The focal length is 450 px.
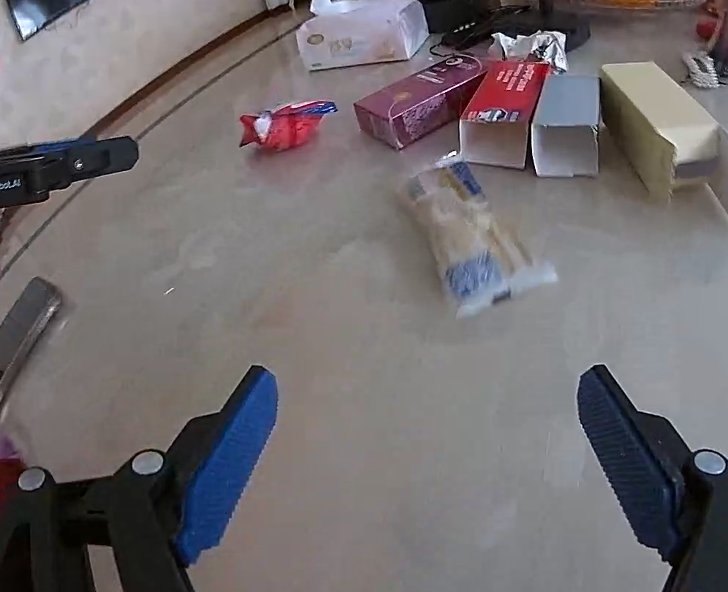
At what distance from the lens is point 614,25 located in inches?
15.61

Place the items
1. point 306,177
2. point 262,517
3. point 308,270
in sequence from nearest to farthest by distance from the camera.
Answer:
point 262,517
point 308,270
point 306,177

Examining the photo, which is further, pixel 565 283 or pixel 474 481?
pixel 565 283

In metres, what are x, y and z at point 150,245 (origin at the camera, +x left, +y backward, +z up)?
(0.178, -0.342, 0.037)

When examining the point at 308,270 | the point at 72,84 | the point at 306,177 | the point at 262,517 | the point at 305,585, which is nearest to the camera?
the point at 305,585

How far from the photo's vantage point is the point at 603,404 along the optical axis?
0.092m

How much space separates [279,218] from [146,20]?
311.6 cm

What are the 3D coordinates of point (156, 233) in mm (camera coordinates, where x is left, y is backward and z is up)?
(180, -353, 49)

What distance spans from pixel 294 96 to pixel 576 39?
313mm

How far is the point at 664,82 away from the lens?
0.714 ft

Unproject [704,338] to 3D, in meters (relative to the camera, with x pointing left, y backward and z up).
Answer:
(-0.152, -0.160, -0.024)

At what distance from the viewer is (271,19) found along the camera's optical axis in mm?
3099

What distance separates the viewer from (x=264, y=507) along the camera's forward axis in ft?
0.586

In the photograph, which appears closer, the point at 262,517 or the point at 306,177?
the point at 262,517

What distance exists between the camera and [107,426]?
0.232m

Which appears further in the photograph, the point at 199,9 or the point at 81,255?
the point at 199,9

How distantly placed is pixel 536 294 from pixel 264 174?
249 millimetres

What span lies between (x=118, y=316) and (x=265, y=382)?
0.242 m

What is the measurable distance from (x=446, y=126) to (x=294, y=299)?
0.186m

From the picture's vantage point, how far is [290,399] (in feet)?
0.695

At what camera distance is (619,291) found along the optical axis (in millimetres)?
192

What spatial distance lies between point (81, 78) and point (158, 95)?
1.922ft

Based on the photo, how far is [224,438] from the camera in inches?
3.51
